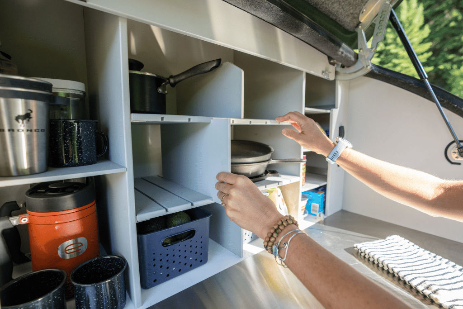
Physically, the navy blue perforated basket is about 26 centimetres in length.
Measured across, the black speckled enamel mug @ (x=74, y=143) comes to 10 centimetres.
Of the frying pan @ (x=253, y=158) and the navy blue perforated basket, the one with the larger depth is the frying pan.
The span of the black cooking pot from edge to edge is 15 centimetres.
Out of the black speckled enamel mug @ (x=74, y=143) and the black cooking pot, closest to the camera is the black speckled enamel mug.
